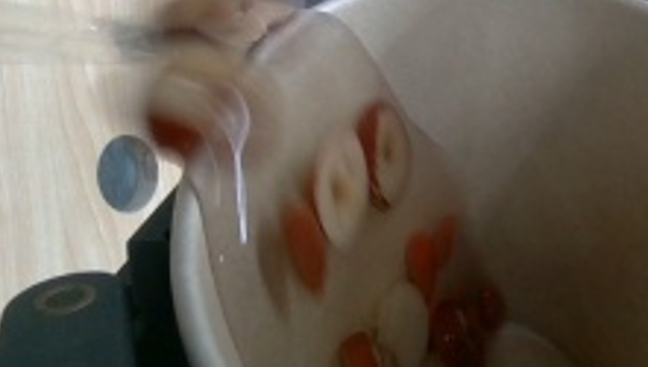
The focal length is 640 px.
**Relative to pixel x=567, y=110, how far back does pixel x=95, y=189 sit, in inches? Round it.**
approximately 12 inches

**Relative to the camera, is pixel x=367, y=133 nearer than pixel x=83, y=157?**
yes

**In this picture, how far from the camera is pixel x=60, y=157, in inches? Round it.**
approximately 15 inches

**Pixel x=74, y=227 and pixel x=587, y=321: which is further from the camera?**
pixel x=74, y=227

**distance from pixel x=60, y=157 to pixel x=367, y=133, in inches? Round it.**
approximately 13 inches

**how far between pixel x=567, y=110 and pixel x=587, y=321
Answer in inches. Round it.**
approximately 2 inches

